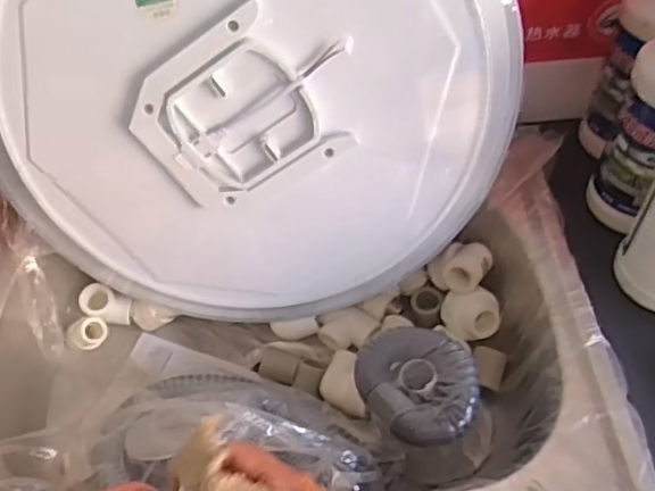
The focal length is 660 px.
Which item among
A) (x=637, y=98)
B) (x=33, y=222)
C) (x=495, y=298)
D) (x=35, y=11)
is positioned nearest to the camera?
(x=35, y=11)

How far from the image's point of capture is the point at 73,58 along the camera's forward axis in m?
0.50

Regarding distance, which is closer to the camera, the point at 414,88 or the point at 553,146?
the point at 414,88

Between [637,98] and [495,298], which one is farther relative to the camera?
[495,298]

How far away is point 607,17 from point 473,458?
0.43m

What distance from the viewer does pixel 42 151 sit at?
0.54 metres

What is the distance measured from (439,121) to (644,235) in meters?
0.19

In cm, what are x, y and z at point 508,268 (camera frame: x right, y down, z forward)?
(17.3, 2.2, 62.5)

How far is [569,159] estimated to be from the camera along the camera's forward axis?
0.70 meters

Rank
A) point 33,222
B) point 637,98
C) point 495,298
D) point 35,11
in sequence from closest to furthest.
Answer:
point 35,11 < point 637,98 < point 33,222 < point 495,298

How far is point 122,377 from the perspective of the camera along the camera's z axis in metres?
0.66

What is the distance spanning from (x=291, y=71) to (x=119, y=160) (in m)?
0.17

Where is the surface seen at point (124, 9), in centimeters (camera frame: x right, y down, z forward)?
(-14.7, -17.1, 47.4)

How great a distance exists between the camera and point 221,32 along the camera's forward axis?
486mm

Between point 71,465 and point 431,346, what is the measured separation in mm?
347

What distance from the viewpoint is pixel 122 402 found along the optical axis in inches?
25.43

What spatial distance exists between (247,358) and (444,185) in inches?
10.91

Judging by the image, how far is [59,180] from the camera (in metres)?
0.55

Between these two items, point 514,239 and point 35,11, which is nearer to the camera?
point 35,11

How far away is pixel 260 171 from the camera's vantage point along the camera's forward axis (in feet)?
1.79

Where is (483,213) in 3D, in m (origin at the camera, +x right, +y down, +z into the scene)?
(0.154, -0.032, 0.644)

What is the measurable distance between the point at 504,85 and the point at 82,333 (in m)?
0.47

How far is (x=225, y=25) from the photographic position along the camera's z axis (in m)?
0.48
